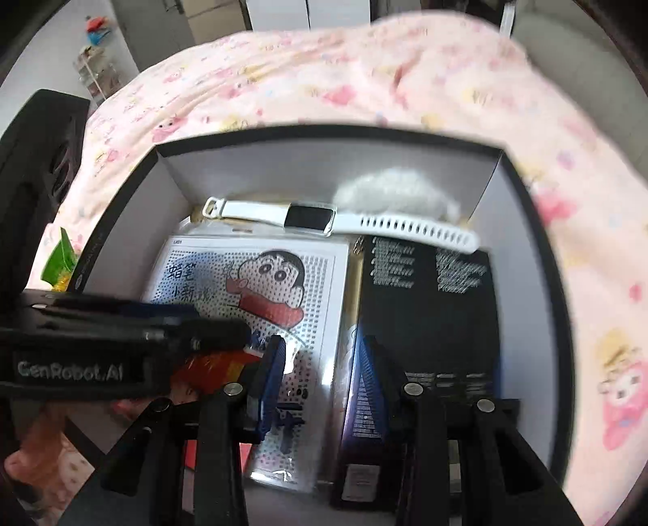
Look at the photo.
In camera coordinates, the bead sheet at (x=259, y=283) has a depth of 16.8 cm.
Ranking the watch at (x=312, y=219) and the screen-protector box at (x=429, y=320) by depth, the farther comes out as the watch.
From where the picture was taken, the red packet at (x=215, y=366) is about 14.5 cm away.
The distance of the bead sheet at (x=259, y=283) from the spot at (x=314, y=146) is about 10.4 cm.
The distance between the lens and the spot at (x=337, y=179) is 17.9 cm.
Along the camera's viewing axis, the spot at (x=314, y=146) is 16.0 cm out.
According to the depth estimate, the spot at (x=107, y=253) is 15.3 cm from the camera.
